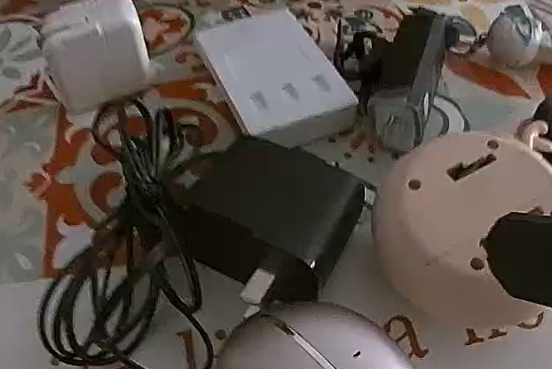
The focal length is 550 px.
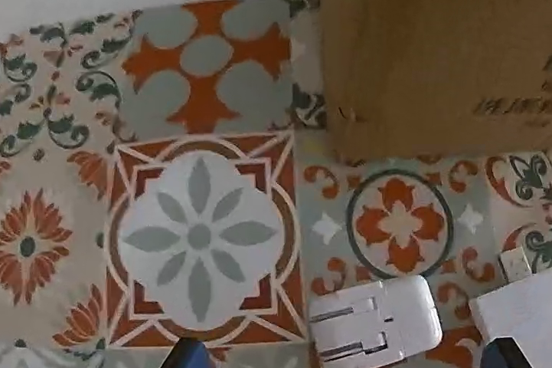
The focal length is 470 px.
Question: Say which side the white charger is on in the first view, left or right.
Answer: left

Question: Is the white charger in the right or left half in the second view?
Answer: right

